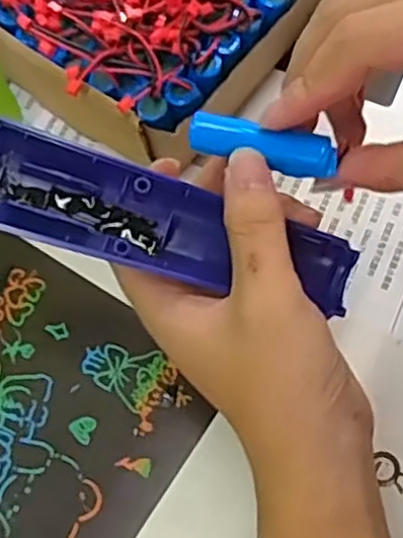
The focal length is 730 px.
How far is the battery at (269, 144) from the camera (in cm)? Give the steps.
Endpoints: (188, 131), (339, 161)
Actual span ≈ 5.6 cm
Span in pixels = √((339 − 188)² + (161 − 131)²) = 154 px
Depth = focal length × actual span ÷ span in pixels = 730 × 5.6 ÷ 154 = 26.5 cm
